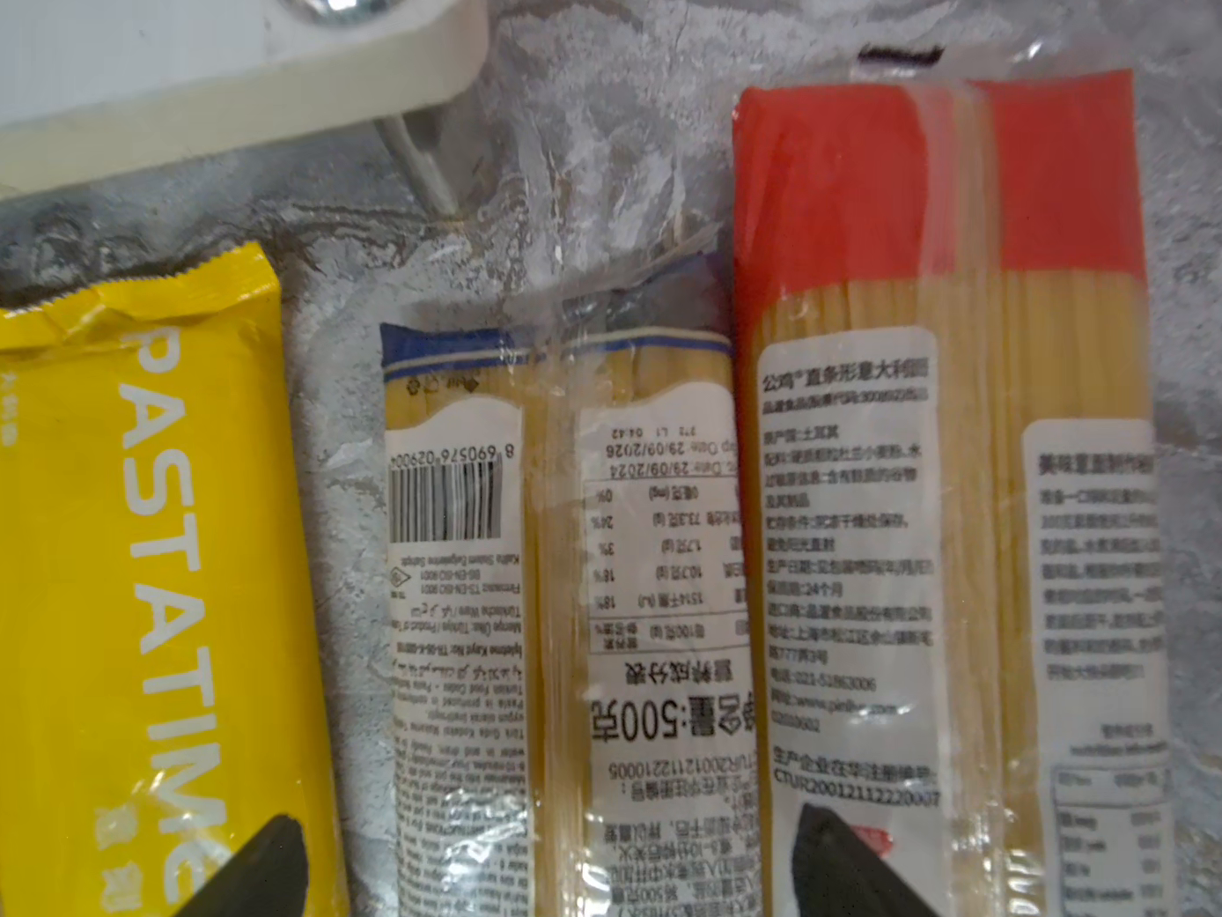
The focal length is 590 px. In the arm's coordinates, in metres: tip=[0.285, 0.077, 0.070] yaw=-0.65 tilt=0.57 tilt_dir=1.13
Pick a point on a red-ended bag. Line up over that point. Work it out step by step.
Red-ended bag: pixel (938, 449)
Going straight down, the gripper lands at: (572, 780)
Offset right in the picture: about 0.077 m
Offset up in the picture: about 0.066 m
Picture right, in the arm's axes = (cos(yaw), sin(yaw)) = (cos(-0.65), sin(-0.65)) = (0.796, -0.605)
Picture up, in the arm's axes = (-sin(yaw), cos(yaw)) = (0.605, 0.796)
Move = offset right * picture right + offset up * picture up = 0.077 * (0.796, -0.605) + 0.066 * (0.605, 0.796) = (0.101, 0.006) m
Target = tip + move = (0.285, 0.077) + (0.101, 0.006) = (0.386, 0.083) m
Length of the move = sqrt(0.101^2 + 0.006^2) = 0.101 m
Lined up before moving (within 0.02 m)? 0.101 >= 0.02, so no
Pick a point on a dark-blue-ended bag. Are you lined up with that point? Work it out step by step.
Dark-blue-ended bag: pixel (562, 587)
Going straight down, the gripper lands at: (572, 780)
Offset right in the picture: about -0.003 m
Offset up in the picture: about 0.038 m
Picture right, in the arm's axes = (cos(yaw), sin(yaw)) = (cos(-0.65), sin(-0.65)) = (0.796, -0.605)
Picture up, in the arm's axes = (-sin(yaw), cos(yaw)) = (0.605, 0.796)
Move = offset right * picture right + offset up * picture up = -0.003 * (0.796, -0.605) + 0.038 * (0.605, 0.796) = (0.021, 0.032) m
Target = tip + move = (0.285, 0.077) + (0.021, 0.032) = (0.306, 0.109) m
Length of the move = sqrt(0.021^2 + 0.032^2) = 0.038 m
Lined up (within 0.02 m)? 0.038 >= 0.02, so no
